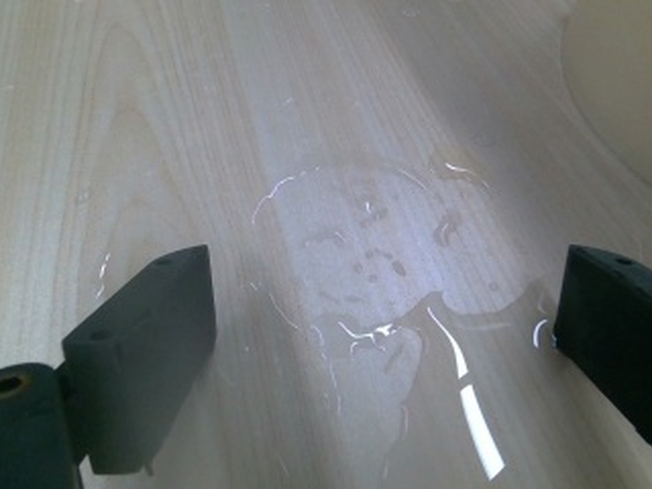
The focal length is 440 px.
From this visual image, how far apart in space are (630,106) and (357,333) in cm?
9.4

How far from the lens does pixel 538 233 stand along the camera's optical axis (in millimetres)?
113

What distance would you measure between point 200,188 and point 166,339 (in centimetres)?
6.4

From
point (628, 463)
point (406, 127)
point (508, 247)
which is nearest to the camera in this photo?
point (628, 463)

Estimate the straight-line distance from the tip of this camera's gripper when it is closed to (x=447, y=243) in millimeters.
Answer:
19

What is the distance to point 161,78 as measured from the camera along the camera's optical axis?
0.15 meters

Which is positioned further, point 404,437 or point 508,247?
point 508,247

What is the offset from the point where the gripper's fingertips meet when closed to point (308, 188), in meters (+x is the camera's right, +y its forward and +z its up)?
(-0.019, 0.012, 0.022)

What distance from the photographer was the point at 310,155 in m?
0.13

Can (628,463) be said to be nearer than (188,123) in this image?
Yes

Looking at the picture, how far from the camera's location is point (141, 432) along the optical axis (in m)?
0.06

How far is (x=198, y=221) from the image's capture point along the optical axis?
0.12m

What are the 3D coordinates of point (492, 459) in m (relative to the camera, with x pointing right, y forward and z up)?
(0.034, 0.089, -0.044)

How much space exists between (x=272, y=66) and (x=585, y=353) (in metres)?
0.12

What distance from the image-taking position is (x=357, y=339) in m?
0.10

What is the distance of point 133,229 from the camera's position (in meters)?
0.12

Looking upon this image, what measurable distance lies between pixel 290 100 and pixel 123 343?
10.2cm

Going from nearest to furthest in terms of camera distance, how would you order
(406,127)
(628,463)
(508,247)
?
(628,463) < (508,247) < (406,127)

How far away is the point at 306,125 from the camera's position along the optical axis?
13.5 cm

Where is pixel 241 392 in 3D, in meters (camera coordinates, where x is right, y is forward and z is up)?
(-0.018, 0.098, -0.032)

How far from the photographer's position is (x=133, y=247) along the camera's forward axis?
4.59 inches

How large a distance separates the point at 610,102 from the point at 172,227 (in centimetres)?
12.7

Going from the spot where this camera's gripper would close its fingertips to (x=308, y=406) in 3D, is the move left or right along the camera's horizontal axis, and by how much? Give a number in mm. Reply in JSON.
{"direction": "left", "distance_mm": 18}

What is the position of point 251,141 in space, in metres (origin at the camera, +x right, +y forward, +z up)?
(-0.022, 0.133, 0.031)

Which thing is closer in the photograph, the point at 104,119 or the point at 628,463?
the point at 628,463

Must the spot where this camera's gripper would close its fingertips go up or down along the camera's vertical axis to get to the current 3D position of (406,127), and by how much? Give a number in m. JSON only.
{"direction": "up", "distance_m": 0.042}

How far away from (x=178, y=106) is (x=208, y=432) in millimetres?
97
